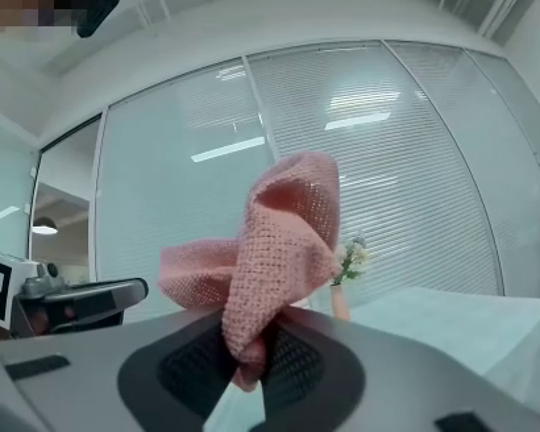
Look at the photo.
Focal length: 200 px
Prompt: how much farther is pixel (344,58) compared to pixel (264,271)
Measure in centimeters. Round it. Leave out the unit.
Response: 101

Prompt: So how far away from us is pixel (249,116) in this picture? Measure in centimeters. Round it. Leave out the unit.
Response: 101

Prompt: What is the distance between the camera and pixel (228,232)? Measure in centimeters. Round it. Leave out the unit.
Response: 89

Prompt: Depth to pixel (260,127), please. Measure in centimeters. Round it. Leave out the unit.
Response: 99

